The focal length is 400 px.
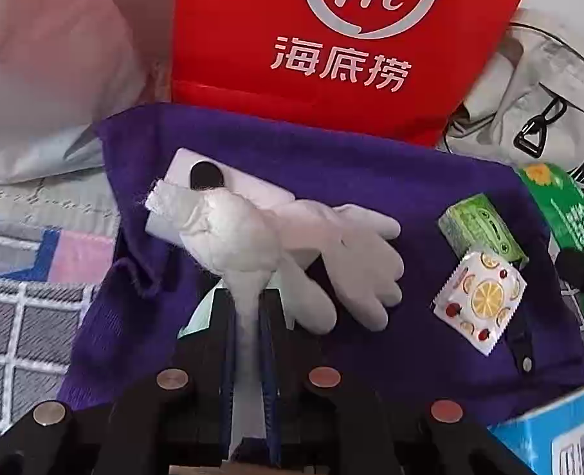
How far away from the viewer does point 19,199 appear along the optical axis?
221 mm

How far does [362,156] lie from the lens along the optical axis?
29.6 centimetres

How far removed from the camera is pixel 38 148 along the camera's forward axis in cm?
20.1

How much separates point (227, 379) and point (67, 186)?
0.22 m

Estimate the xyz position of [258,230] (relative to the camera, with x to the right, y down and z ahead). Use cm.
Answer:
(-1.0, -0.2, 11.8)

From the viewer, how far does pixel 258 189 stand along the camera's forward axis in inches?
9.28

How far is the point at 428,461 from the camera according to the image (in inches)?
2.41

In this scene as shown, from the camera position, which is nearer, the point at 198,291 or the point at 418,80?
the point at 198,291

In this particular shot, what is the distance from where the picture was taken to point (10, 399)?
0.540ft

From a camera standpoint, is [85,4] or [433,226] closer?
[85,4]

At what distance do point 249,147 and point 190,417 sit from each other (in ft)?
0.75

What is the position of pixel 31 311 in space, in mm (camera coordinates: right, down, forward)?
(-150, 47, 193)

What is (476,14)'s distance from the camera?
0.696 ft

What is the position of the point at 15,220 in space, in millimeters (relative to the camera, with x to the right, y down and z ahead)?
(-180, -8, 213)

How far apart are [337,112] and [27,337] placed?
257 millimetres

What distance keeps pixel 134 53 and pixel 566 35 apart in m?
0.35

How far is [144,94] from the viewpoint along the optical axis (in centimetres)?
26.0

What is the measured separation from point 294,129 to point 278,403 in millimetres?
232

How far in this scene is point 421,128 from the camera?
0.30 m

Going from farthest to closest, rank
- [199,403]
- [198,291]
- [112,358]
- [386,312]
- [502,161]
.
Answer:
[502,161]
[386,312]
[198,291]
[112,358]
[199,403]

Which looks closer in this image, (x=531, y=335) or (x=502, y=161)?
(x=531, y=335)

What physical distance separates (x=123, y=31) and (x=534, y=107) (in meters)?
0.34

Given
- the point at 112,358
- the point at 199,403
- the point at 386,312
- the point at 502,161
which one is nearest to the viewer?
the point at 199,403
